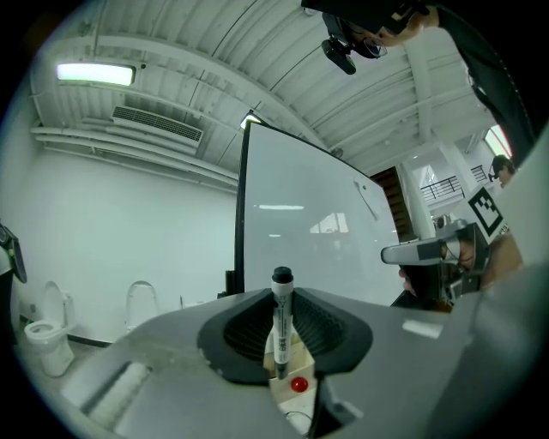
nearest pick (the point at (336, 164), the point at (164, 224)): point at (336, 164)
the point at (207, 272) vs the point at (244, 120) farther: point at (207, 272)
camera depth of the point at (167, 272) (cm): 141
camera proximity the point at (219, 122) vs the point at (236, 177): point at (219, 122)
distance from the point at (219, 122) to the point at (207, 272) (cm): 198
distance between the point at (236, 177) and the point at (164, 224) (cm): 129
